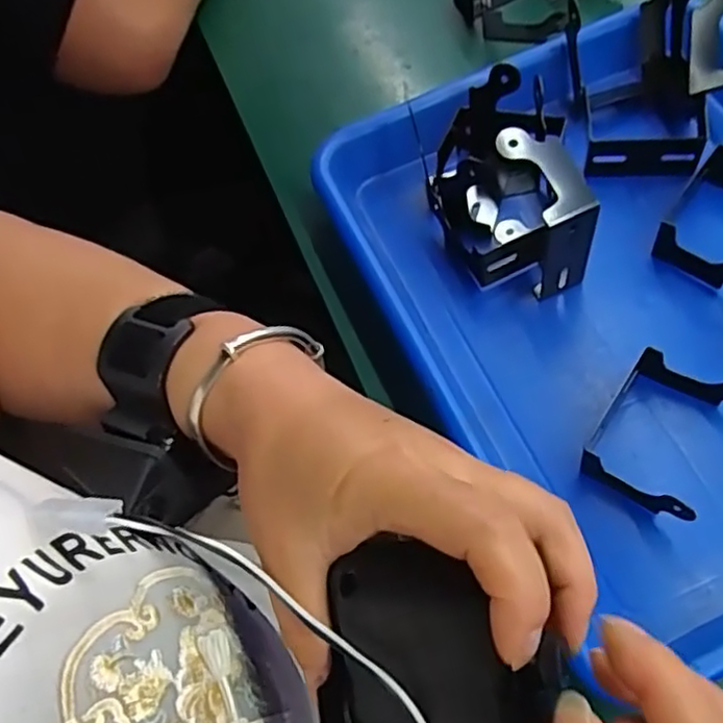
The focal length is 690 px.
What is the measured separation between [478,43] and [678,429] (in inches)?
11.69

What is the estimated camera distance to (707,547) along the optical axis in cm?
27.7

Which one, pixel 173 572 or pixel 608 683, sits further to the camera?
pixel 173 572

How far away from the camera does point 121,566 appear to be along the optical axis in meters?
0.23

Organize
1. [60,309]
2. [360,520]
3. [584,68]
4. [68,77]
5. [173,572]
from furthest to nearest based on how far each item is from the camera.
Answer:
[68,77] > [584,68] > [60,309] > [173,572] > [360,520]

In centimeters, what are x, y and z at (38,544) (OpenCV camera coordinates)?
(-9.7, 5.9, 21.7)

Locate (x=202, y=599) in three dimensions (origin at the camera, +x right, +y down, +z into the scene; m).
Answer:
(-0.056, 0.090, 0.249)

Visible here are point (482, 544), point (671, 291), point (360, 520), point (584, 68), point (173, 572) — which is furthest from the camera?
point (584, 68)

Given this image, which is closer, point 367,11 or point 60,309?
point 60,309

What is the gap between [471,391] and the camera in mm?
334

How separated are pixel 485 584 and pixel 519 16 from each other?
415 millimetres

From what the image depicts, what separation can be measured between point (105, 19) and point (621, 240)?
32.3 centimetres

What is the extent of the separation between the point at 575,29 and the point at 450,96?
7.6 centimetres

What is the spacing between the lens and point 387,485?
200 millimetres

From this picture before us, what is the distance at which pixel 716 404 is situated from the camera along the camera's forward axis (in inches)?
11.95

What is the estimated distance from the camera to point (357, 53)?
0.49 metres

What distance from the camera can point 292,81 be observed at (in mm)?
485

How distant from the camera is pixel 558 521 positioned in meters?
0.20

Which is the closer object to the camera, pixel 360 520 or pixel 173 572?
pixel 360 520

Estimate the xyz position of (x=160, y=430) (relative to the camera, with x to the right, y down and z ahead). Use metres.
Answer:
(-0.075, 0.031, 0.277)

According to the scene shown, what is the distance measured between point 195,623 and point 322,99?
348mm

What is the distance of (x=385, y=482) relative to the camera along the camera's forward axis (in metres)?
0.20

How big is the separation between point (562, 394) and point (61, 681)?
24.1 cm
